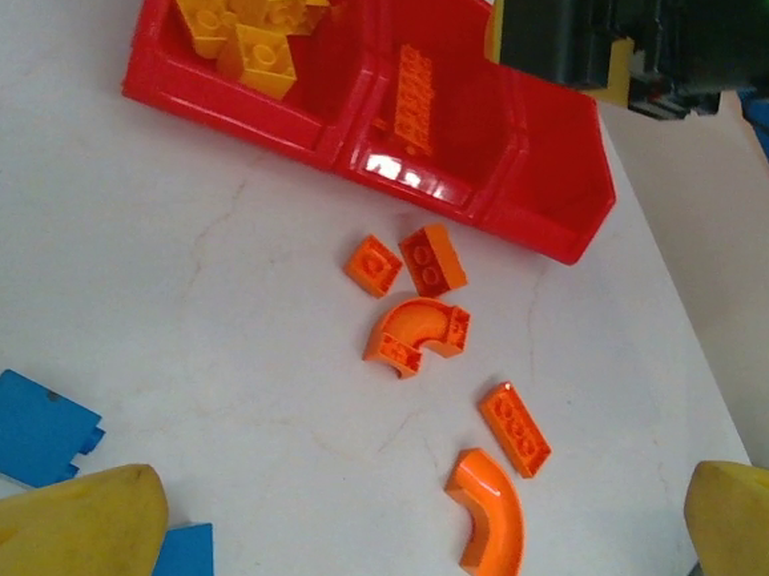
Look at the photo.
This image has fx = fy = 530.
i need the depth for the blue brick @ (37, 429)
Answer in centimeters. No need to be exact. 19 centimeters
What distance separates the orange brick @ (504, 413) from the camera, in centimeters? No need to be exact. 38 centimeters
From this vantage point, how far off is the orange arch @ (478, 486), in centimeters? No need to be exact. 33 centimeters
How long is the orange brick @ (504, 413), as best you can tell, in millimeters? 66 millimeters
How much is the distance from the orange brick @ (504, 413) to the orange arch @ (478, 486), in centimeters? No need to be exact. 6 centimeters
